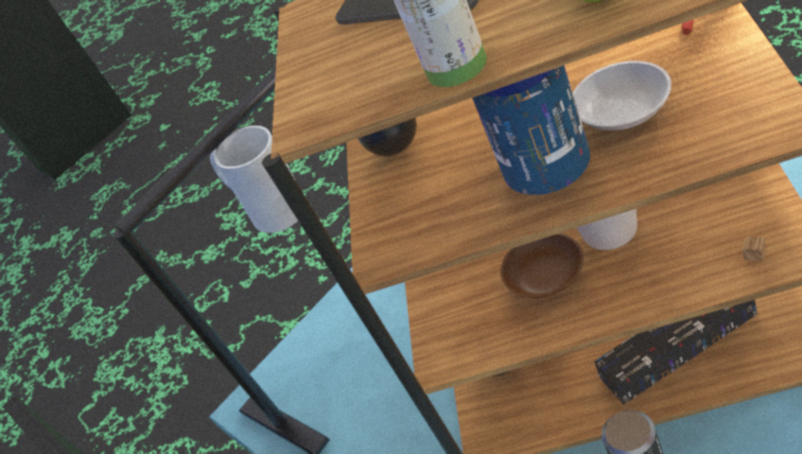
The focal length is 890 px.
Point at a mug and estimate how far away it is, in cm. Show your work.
Pixel: (252, 178)
Edges: (235, 130), (266, 232)
Size in the image = √((266 − 235)² + (232 − 130)²) = 107 px
True size ≈ 12.5 cm
Distance = focal length × true size / size in the image = 890 × 12.5 / 107 = 104.0 cm
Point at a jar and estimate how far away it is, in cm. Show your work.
Pixel: (535, 132)
Edges: (494, 151), (580, 121)
Size in the image = √((580 − 494)² + (151 − 121)²) = 91 px
True size ≈ 8.2 cm
Distance = focal length × true size / size in the image = 890 × 8.2 / 91 = 80.2 cm
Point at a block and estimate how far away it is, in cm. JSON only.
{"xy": [754, 248], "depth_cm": 90.2}
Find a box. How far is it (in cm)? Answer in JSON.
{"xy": [666, 349], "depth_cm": 103.7}
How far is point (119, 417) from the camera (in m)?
2.33
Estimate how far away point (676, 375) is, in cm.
105.5
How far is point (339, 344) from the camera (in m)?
1.30
